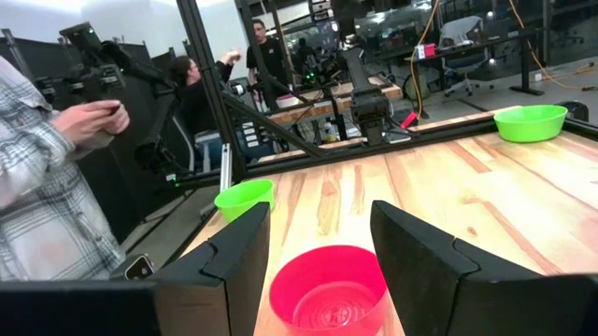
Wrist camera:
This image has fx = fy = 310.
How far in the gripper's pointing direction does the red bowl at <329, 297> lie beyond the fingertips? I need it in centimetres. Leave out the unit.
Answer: 17.5
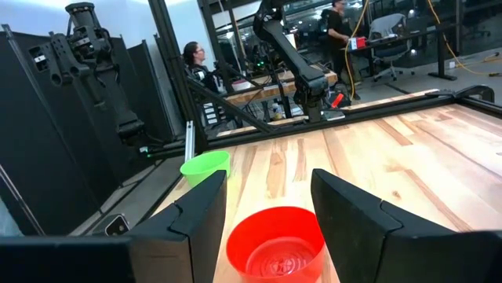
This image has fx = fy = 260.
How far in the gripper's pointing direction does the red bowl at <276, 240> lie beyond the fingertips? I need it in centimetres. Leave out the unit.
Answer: 19.0
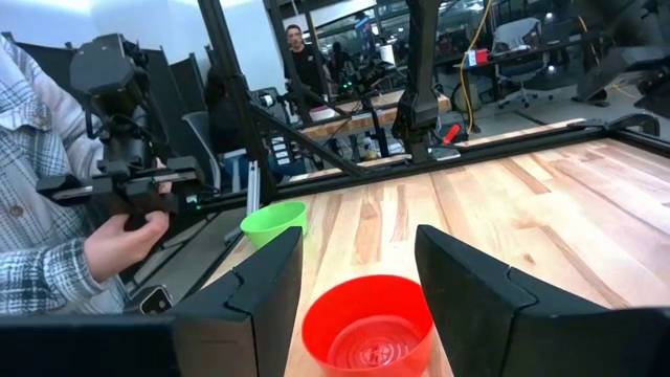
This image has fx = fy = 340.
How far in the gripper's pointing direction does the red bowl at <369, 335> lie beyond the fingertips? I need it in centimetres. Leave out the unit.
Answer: 17.1
